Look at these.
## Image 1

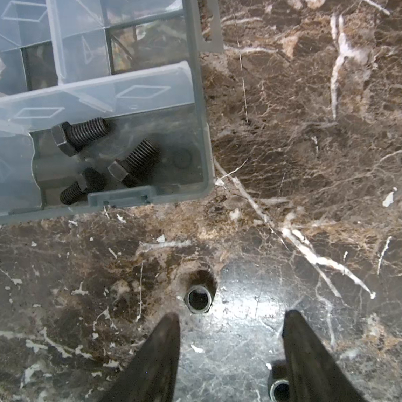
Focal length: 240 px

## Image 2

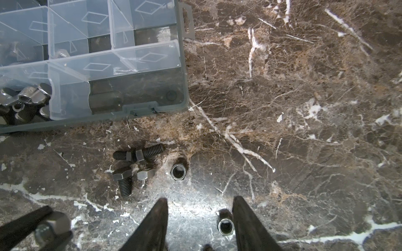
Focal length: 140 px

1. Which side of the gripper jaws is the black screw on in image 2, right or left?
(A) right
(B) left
B
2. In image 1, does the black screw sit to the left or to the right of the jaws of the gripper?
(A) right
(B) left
B
